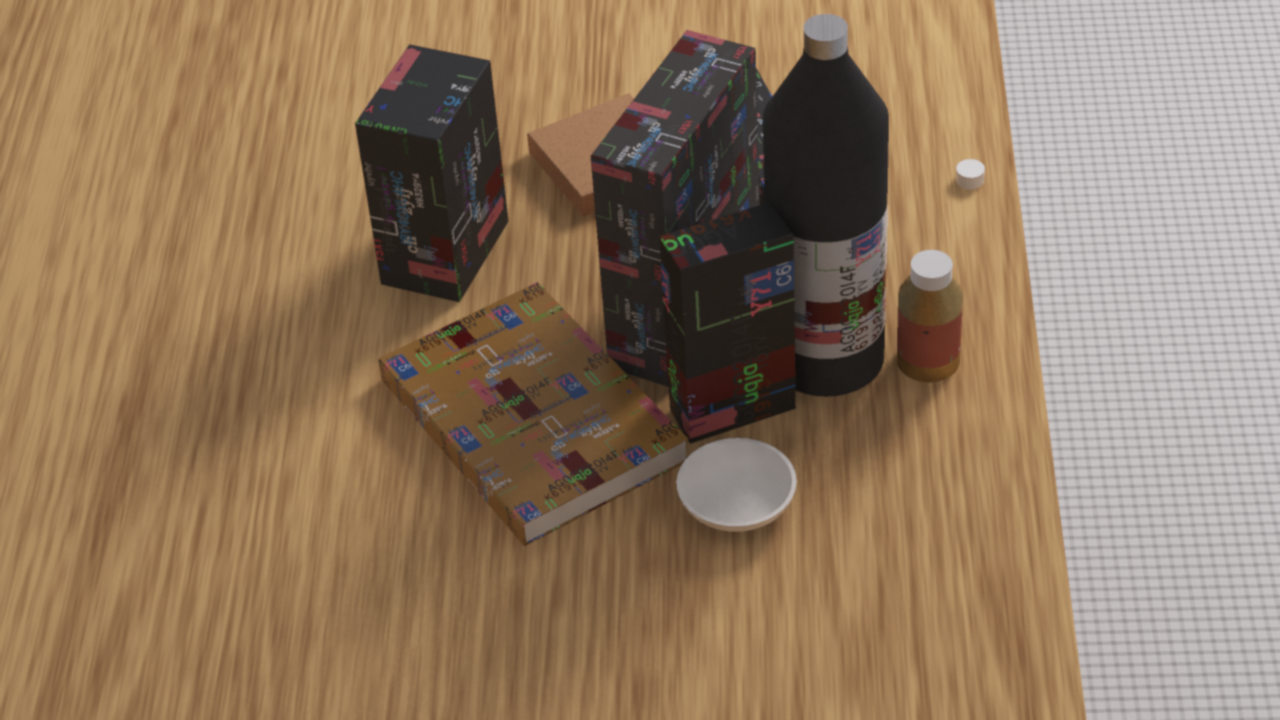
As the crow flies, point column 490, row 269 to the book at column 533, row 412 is 19 centimeters.
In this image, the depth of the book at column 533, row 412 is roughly 197 centimeters.
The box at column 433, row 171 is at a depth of 200 centimeters.
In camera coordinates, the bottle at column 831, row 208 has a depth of 186 centimeters.
